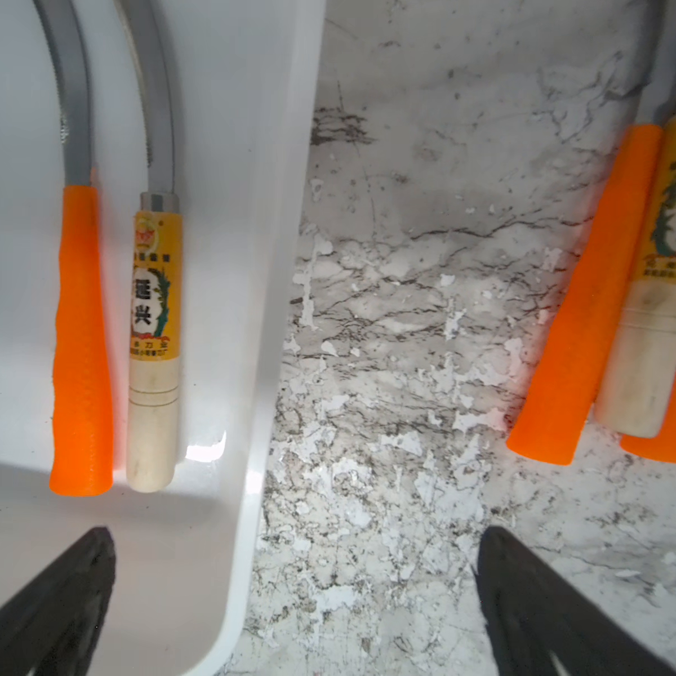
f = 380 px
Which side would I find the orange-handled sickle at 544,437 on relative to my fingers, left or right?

right

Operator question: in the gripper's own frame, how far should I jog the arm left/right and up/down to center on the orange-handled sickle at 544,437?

Right by 12.0 cm and down by 3.1 cm

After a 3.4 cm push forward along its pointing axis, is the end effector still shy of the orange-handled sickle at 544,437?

Yes

